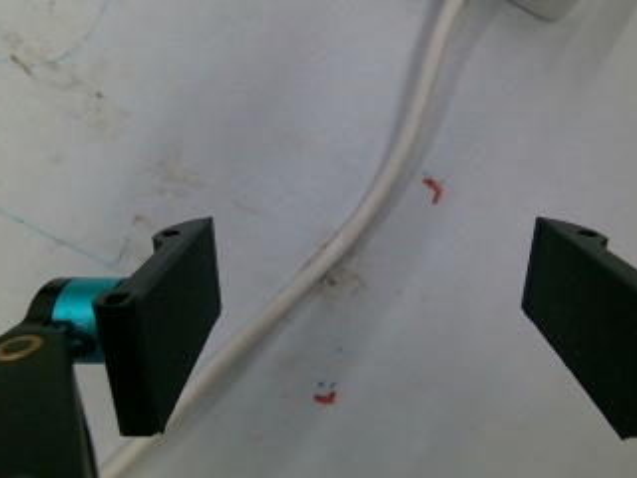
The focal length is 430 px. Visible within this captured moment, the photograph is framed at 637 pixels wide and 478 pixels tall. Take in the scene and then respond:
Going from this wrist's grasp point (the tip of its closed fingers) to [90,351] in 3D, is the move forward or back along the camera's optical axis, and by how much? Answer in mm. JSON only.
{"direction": "back", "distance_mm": 35}

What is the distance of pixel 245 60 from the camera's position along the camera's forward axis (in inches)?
6.92

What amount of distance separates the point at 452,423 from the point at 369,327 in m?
0.054

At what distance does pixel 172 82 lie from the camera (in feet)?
0.579

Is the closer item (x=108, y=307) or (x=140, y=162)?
(x=108, y=307)

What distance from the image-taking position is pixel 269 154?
0.177m

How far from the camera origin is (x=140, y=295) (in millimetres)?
72

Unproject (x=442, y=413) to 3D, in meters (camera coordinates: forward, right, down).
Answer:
(0.180, 0.053, 0.073)

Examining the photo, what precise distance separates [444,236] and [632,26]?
0.117 meters

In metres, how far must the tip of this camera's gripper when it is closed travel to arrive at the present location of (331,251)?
0.063

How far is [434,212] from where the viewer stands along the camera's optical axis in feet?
0.580

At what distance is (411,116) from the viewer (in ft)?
0.562

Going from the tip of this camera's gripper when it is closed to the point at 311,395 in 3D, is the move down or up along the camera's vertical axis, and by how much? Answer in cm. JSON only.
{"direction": "down", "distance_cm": 5.8}

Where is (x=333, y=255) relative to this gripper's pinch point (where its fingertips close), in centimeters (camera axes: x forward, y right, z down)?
(6.2, -0.8, -0.1)

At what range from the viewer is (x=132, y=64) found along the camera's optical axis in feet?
0.579

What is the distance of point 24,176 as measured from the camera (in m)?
0.179

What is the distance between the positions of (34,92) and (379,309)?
16.5 centimetres

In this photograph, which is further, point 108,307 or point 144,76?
point 144,76

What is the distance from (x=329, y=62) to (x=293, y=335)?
0.112m

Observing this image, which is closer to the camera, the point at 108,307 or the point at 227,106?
the point at 108,307

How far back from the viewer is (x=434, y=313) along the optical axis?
17.8cm

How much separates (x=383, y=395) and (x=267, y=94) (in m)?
0.133

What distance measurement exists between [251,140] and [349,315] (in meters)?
0.082

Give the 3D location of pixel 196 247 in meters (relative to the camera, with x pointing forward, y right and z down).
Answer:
(0.099, -0.028, 0.002)

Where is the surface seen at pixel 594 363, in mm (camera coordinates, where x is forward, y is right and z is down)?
(82, 54, 24)
